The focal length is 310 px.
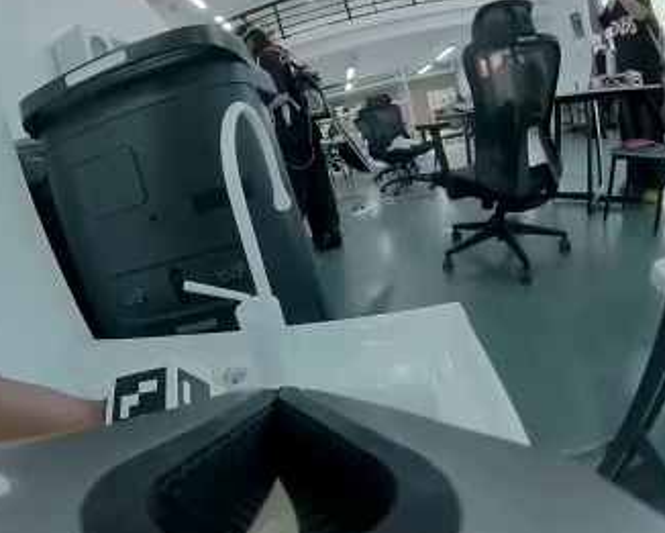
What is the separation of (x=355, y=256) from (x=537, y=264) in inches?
42.42

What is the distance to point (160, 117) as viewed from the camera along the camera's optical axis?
476 mm

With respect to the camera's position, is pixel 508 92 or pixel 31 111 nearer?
pixel 31 111

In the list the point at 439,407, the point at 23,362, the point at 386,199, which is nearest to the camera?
the point at 439,407

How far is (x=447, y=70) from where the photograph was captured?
16.823 ft

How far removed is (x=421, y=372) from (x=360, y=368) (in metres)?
0.08

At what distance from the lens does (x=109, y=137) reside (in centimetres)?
46.5

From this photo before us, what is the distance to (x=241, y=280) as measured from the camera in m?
0.62

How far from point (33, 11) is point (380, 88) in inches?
211.22

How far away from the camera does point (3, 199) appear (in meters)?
0.37

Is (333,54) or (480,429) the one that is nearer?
(480,429)

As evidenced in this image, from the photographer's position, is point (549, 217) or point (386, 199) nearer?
point (549, 217)

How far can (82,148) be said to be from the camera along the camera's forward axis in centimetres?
46.0

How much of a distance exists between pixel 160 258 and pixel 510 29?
1.39 meters

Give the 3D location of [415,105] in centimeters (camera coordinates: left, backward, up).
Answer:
(-160.6, -527.8, 293.5)

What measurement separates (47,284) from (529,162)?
1.63 meters

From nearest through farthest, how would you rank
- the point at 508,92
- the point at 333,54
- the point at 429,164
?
1. the point at 508,92
2. the point at 429,164
3. the point at 333,54

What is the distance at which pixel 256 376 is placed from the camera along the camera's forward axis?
16.08 inches

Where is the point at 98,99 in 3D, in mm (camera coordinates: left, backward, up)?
(435, -430, 317)

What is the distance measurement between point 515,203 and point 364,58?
199.36 inches

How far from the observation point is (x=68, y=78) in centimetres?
35.6

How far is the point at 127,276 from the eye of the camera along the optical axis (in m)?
0.57

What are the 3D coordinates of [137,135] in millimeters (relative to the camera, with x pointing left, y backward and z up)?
(362, -476, 246)
